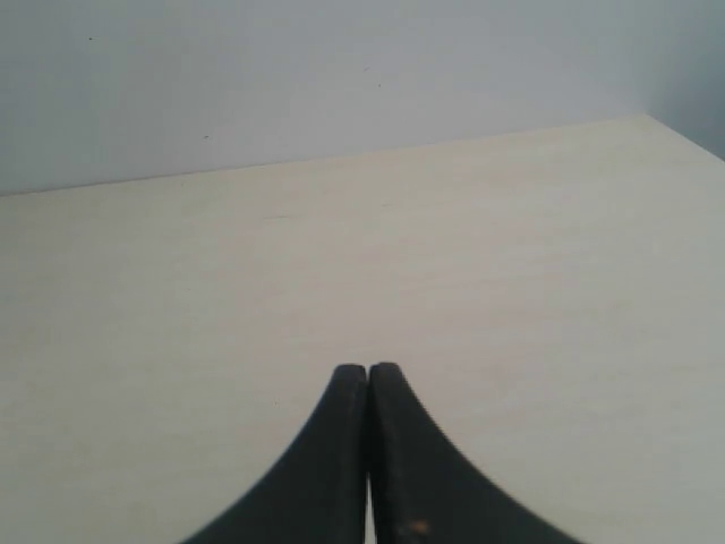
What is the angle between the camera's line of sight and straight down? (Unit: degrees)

about 55°

